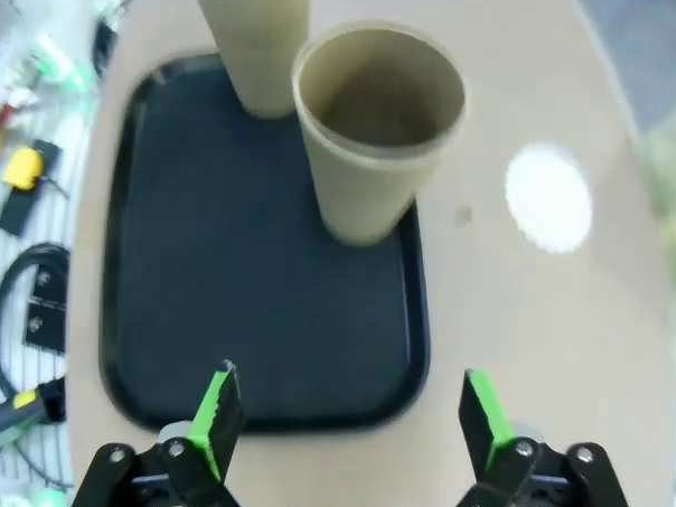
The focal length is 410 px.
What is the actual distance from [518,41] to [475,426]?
44.3cm

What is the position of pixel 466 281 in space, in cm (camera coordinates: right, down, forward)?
(10.6, 2.3, 32.3)

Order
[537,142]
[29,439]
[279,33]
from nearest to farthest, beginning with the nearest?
[279,33] < [537,142] < [29,439]

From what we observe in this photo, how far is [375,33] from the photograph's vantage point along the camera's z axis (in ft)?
0.629

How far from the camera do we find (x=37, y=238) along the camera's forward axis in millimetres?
468

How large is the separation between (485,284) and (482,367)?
0.069m

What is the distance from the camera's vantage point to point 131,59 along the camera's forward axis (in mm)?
369

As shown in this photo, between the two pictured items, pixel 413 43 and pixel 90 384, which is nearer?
pixel 413 43

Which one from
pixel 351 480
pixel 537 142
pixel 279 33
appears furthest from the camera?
pixel 537 142

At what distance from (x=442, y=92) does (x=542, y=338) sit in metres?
0.228

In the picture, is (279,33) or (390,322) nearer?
(279,33)

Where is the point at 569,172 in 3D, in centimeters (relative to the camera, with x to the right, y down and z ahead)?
(23.0, -8.2, 35.4)

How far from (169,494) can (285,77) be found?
0.950ft

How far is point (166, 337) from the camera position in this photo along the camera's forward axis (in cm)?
30.2

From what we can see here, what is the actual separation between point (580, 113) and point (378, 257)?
288 mm

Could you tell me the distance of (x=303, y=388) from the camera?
0.971 ft

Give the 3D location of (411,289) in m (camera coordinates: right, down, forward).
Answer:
(0.058, 0.028, 0.314)

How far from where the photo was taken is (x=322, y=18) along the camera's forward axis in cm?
38.7

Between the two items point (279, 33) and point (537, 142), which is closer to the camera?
point (279, 33)

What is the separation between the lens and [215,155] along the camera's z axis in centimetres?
34.2

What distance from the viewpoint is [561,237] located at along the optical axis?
33.6 cm

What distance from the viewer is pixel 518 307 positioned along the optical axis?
1.047 feet

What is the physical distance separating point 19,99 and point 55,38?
0.395 feet
